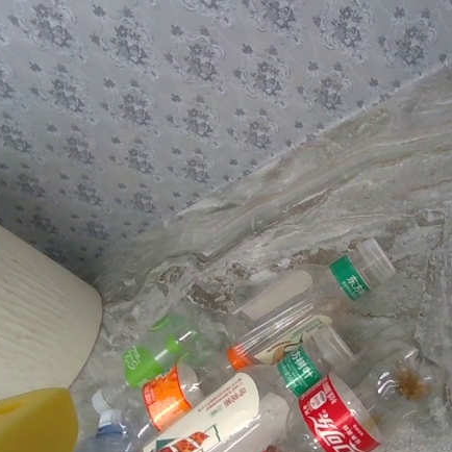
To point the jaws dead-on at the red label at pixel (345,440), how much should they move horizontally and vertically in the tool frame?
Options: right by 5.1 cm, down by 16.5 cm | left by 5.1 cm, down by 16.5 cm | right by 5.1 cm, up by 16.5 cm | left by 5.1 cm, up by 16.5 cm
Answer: right by 5.1 cm, down by 16.5 cm
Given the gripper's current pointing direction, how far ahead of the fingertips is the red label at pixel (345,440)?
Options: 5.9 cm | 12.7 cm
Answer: 12.7 cm
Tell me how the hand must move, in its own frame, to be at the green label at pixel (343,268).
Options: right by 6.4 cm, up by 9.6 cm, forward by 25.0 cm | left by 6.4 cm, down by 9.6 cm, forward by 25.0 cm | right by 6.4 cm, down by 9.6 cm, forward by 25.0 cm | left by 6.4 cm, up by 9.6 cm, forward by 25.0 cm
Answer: right by 6.4 cm, down by 9.6 cm, forward by 25.0 cm
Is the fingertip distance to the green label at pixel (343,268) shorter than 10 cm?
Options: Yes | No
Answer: No
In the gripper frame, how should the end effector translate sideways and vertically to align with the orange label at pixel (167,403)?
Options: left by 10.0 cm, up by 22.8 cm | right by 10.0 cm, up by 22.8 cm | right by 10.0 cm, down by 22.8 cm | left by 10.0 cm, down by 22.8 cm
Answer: left by 10.0 cm, down by 22.8 cm
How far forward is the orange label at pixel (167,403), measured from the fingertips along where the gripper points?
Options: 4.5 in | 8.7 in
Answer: 8.7 in
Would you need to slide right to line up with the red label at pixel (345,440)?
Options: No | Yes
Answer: Yes
